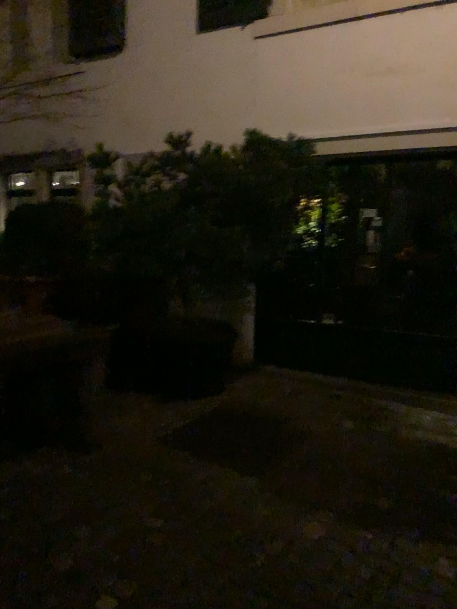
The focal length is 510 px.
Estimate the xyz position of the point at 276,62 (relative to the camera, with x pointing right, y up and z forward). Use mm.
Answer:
(425, 2066, 4445)

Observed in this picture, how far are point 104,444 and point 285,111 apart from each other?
3118mm

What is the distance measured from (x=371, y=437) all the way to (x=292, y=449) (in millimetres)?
604

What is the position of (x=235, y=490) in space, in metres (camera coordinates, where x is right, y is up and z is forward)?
(0.04, -1.04, 2.75)

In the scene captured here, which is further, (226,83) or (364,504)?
(226,83)

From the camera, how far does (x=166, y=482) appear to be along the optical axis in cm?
278

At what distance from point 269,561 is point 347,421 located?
174 cm

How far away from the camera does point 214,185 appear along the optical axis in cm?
353

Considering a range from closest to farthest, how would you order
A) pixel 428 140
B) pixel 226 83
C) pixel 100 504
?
1. pixel 100 504
2. pixel 428 140
3. pixel 226 83

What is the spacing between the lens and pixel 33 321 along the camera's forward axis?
10.1ft

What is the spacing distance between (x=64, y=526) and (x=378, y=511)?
1.55m

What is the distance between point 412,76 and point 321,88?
0.73 metres

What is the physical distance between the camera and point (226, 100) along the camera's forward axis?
4695 millimetres

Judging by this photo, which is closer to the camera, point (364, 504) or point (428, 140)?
point (364, 504)

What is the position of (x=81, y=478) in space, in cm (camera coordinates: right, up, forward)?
(-80, -98, 275)

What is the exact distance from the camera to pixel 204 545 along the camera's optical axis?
2268mm

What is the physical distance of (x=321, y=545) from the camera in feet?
7.54

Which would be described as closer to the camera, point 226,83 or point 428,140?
point 428,140

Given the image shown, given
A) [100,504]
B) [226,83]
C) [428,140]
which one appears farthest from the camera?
[226,83]

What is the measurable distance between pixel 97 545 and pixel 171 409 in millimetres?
1632

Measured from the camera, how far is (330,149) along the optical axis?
427 cm

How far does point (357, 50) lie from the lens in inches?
160

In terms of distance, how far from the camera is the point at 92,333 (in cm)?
300
